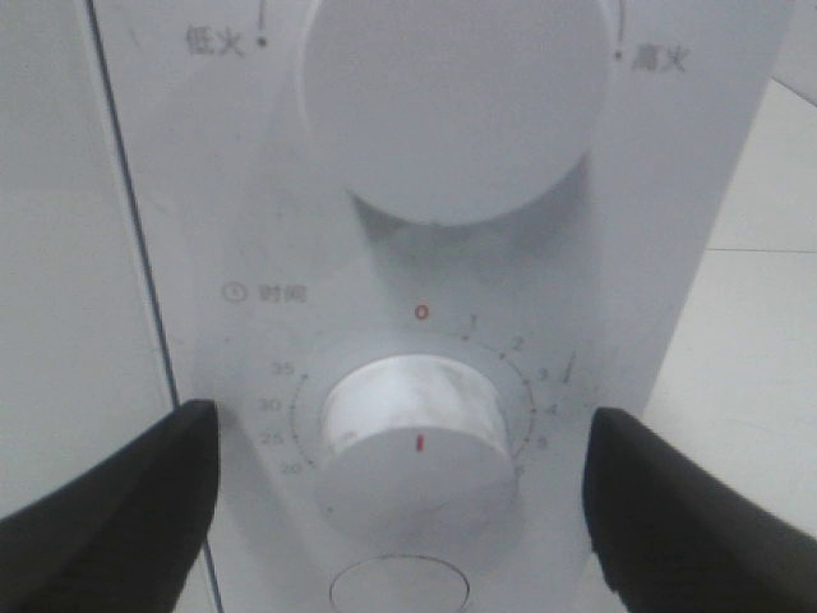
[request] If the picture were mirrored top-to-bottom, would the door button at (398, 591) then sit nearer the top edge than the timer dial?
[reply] yes
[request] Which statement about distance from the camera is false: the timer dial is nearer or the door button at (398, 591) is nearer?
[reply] the door button is nearer
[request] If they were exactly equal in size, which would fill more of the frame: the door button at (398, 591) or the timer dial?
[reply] the timer dial
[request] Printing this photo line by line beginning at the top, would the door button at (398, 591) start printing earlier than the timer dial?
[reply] no
